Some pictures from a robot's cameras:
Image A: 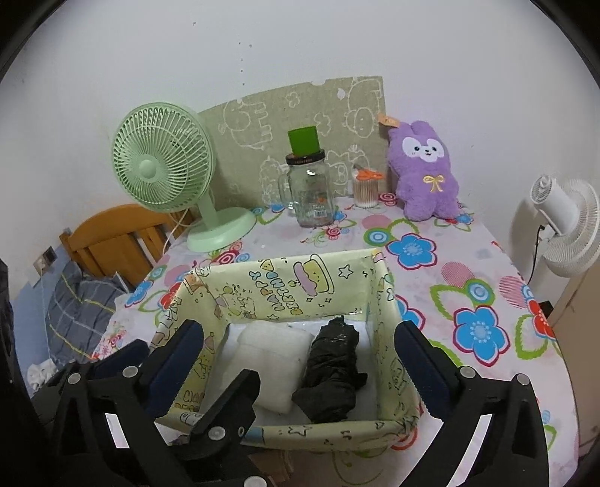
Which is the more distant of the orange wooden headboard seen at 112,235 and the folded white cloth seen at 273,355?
When the orange wooden headboard seen at 112,235 and the folded white cloth seen at 273,355 are compared by camera distance, the farther is the orange wooden headboard.
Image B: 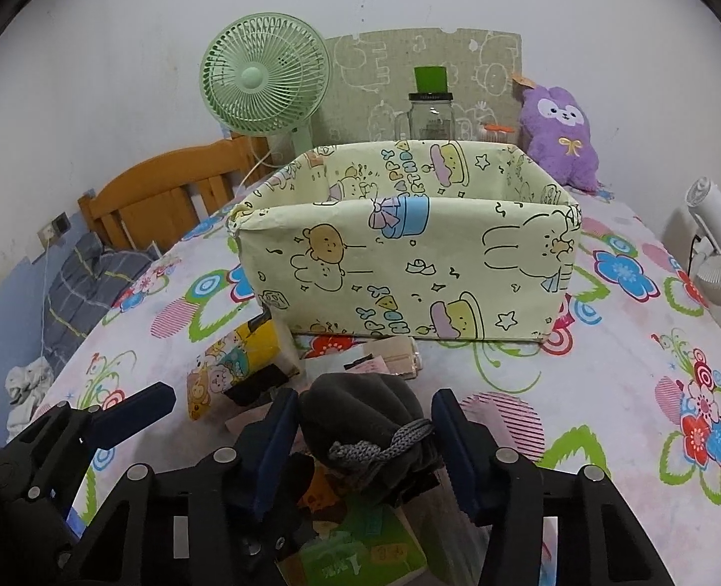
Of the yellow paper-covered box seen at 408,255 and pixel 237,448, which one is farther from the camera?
In this photo, of pixel 237,448 and the yellow paper-covered box seen at 408,255, the more distant one is the yellow paper-covered box seen at 408,255.
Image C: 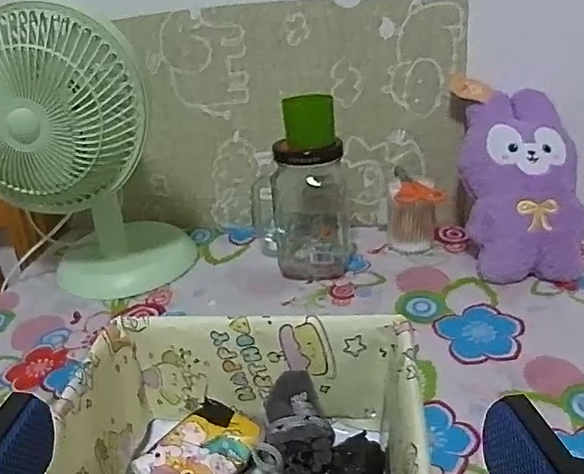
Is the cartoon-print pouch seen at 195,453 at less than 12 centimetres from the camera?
no
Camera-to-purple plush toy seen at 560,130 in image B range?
From where the picture was taken, the purple plush toy seen at 560,130 in image B is about 37.5 centimetres away.
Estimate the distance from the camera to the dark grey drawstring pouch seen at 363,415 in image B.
The dark grey drawstring pouch seen at 363,415 in image B appears at a camera distance of 9.9 centimetres.
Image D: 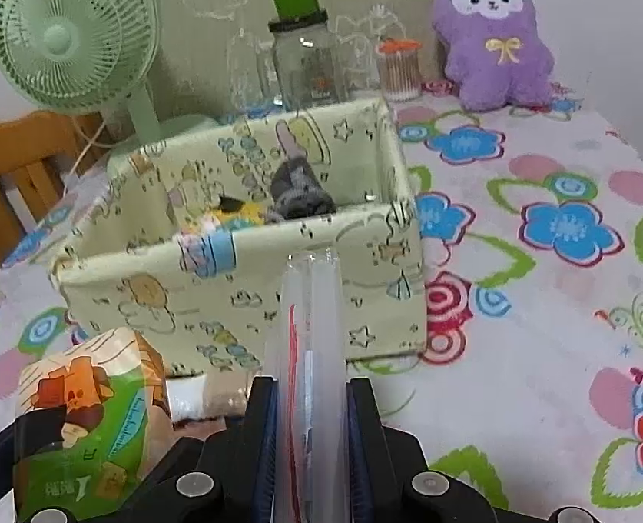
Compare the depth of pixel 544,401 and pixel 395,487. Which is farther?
Of pixel 544,401 and pixel 395,487, the more distant from the viewpoint is pixel 544,401.
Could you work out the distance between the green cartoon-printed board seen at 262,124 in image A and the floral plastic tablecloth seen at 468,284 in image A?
Between the green cartoon-printed board seen at 262,124 in image A and the floral plastic tablecloth seen at 468,284 in image A, the distance is 50.5 centimetres.
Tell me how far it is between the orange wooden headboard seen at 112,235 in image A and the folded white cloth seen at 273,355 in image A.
The orange wooden headboard seen at 112,235 in image A and the folded white cloth seen at 273,355 in image A are 86.1 centimetres apart.
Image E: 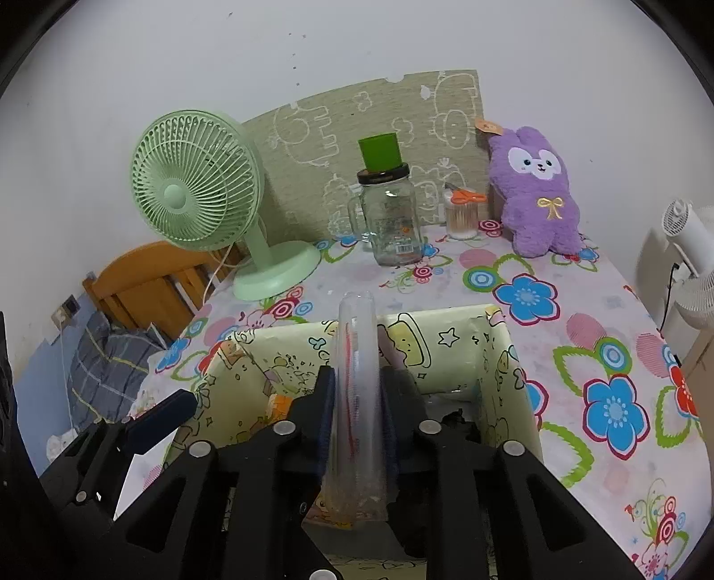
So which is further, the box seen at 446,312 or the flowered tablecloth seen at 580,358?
Measured from the camera, the farther of the box seen at 446,312 and the flowered tablecloth seen at 580,358 is the flowered tablecloth.
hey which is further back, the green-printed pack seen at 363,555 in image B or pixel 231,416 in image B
Of the green-printed pack seen at 363,555 in image B and pixel 231,416 in image B, the more remote from the camera is pixel 231,416 in image B.
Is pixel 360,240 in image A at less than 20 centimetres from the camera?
no
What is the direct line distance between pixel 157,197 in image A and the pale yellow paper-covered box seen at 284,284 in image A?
Going straight from pixel 157,197 in image A to the pale yellow paper-covered box seen at 284,284 in image A covers 29.8 centimetres.
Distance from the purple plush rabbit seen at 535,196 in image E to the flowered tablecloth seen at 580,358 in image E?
The flowered tablecloth seen at 580,358 in image E and the purple plush rabbit seen at 535,196 in image E sit about 22.9 centimetres from each other.
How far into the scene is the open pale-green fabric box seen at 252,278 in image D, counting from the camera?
From where the picture was taken, the open pale-green fabric box seen at 252,278 in image D is about 22.2 centimetres away.
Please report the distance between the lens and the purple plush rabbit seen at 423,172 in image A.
The purple plush rabbit seen at 423,172 in image A appears at a camera distance of 35.9 centimetres.
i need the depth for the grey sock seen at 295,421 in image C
The distance from the camera to the grey sock seen at 295,421 in image C is 30.8 centimetres.
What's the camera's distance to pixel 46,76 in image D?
Looking through the camera, pixel 46,76 in image D is about 44.4 centimetres away.
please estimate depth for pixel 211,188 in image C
The camera's distance to pixel 211,188 in image C comes out to 71.5 centimetres.
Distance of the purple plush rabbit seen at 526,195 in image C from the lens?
Measured from the camera, the purple plush rabbit seen at 526,195 in image C is 53.3 centimetres away.
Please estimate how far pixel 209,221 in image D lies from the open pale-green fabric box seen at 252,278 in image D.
Between pixel 209,221 in image D and the open pale-green fabric box seen at 252,278 in image D, the distance is 10.1 centimetres.
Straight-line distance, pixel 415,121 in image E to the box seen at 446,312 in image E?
Straight-line distance, pixel 415,121 in image E to the box seen at 446,312 in image E: 38.1 centimetres.
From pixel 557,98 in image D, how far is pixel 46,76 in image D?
A straight line from pixel 557,98 in image D to pixel 46,76 in image D would be 61.0 centimetres long.
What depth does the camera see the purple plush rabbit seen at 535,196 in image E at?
The purple plush rabbit seen at 535,196 in image E is at a depth of 29.8 centimetres.
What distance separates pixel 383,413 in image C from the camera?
From where the picture was taken, pixel 383,413 in image C is about 34.4 centimetres away.
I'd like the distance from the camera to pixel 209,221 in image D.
Pixel 209,221 in image D appears at a camera distance of 30.8 centimetres.
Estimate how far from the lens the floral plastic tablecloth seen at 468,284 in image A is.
The floral plastic tablecloth seen at 468,284 in image A has a depth from the camera of 24.9 centimetres.
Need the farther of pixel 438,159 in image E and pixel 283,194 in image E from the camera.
Out of pixel 438,159 in image E and pixel 283,194 in image E, the one further from the camera is pixel 283,194 in image E.
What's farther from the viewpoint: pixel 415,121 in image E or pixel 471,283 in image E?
In terms of distance to the camera, between pixel 415,121 in image E and pixel 471,283 in image E the larger belongs to pixel 415,121 in image E.
